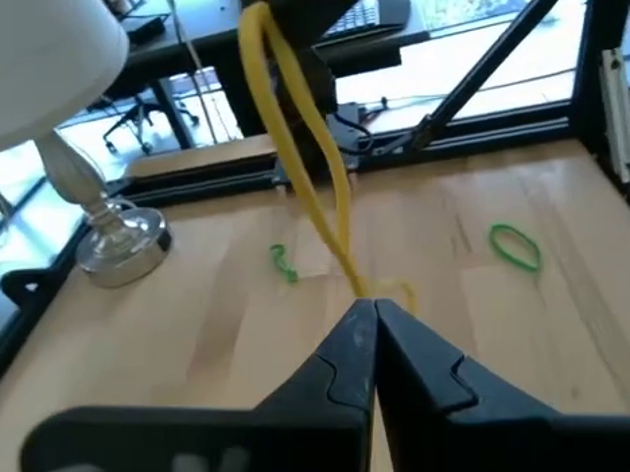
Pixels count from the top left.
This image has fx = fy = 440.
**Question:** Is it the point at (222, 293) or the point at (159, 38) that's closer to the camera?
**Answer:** The point at (222, 293).

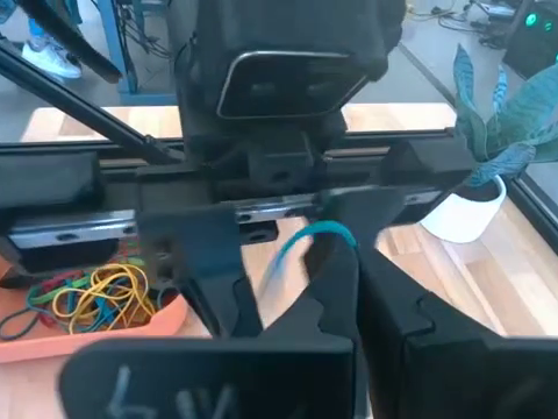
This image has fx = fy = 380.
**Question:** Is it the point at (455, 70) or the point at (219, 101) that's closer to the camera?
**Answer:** The point at (219, 101).

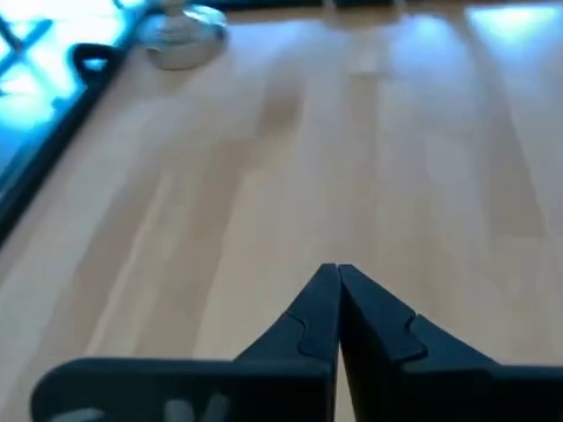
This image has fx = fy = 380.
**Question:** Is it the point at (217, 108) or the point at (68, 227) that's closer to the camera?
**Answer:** The point at (68, 227).

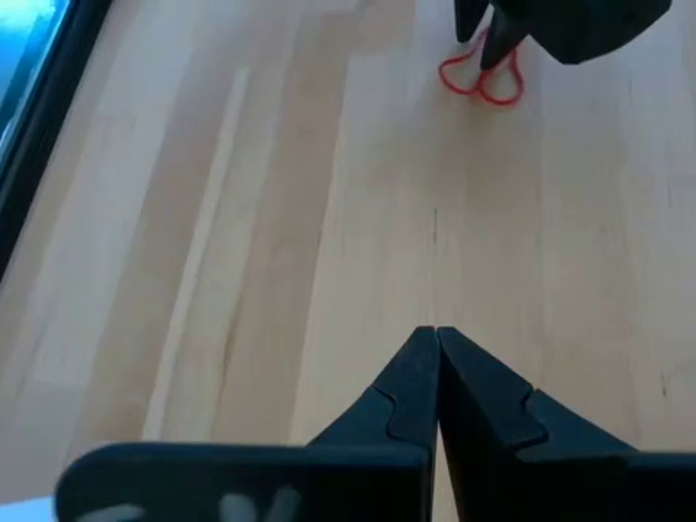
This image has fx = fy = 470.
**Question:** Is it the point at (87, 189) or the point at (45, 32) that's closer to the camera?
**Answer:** The point at (87, 189).

